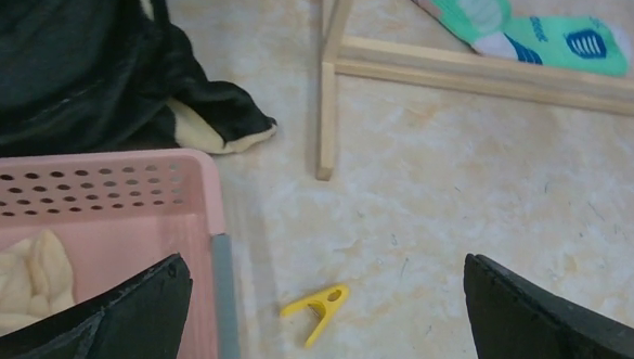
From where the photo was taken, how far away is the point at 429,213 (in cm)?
43.5

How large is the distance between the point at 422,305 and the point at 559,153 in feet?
0.818

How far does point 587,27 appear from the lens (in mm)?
600

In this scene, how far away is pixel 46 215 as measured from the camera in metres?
0.347

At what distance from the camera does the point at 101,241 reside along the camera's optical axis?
1.176ft

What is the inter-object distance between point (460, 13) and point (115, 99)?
41.6 centimetres

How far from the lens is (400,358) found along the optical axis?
0.361 m

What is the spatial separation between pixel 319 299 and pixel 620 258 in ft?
1.018

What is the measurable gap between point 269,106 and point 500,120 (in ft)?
0.823

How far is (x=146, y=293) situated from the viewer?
113 millimetres

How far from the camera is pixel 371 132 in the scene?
1.540 ft

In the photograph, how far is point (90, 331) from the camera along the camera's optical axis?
3.42 inches

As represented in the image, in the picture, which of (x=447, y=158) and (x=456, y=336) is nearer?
(x=456, y=336)

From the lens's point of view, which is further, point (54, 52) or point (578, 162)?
point (578, 162)

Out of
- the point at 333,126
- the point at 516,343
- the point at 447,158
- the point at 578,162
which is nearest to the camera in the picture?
the point at 516,343

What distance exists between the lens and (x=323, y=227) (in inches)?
16.02

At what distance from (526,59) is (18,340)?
58.0 centimetres

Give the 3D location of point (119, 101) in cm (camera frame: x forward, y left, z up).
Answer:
(32.0, 13.3, 5.2)

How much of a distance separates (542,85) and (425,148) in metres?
0.165

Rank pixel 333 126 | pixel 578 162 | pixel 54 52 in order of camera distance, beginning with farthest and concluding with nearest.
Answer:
1. pixel 578 162
2. pixel 333 126
3. pixel 54 52

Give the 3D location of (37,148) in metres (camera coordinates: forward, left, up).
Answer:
(0.301, 0.178, 0.020)

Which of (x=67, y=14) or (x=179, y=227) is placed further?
(x=179, y=227)

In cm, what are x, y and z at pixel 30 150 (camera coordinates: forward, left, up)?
(30.0, 18.1, 1.8)
